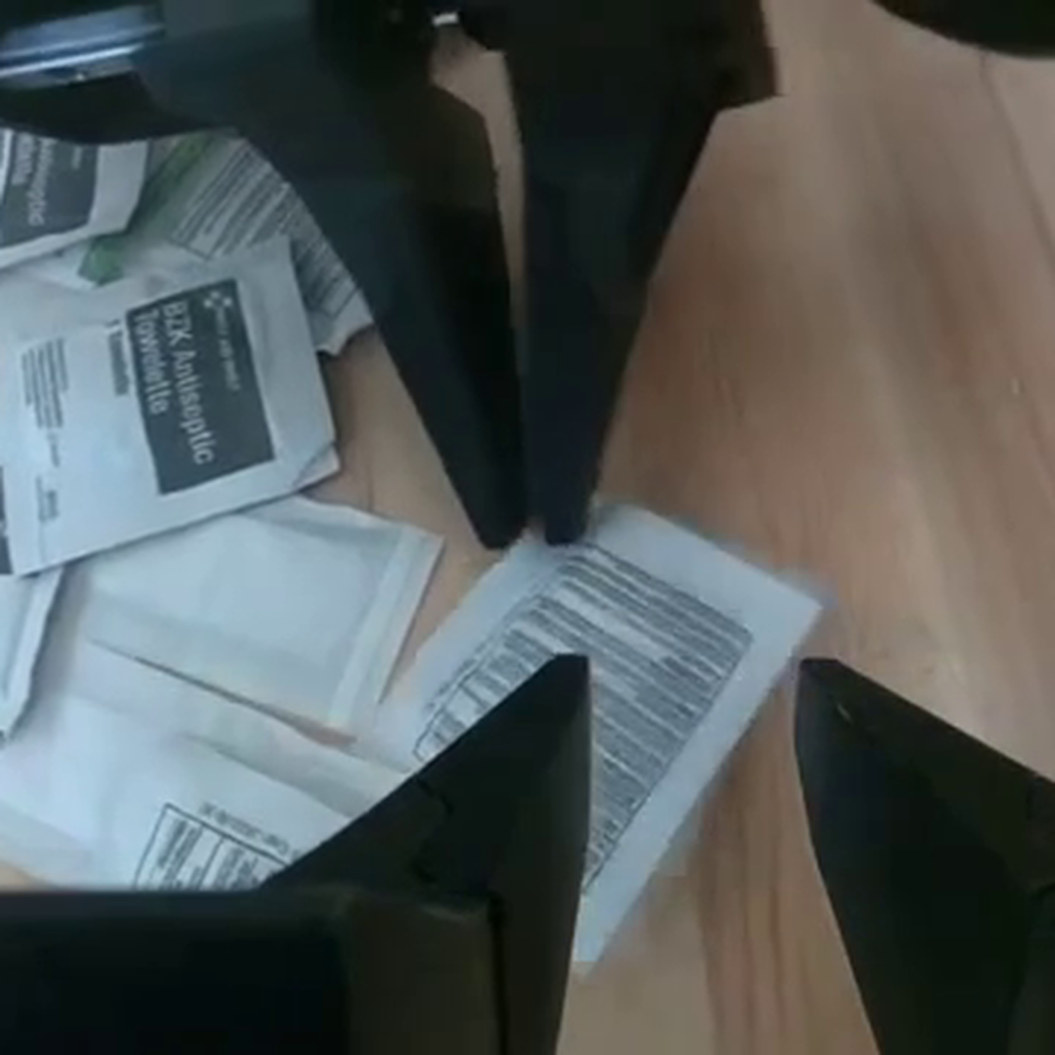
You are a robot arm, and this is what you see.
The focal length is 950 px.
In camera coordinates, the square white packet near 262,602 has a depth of 15.1 cm.
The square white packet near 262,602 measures 3.1 cm across.
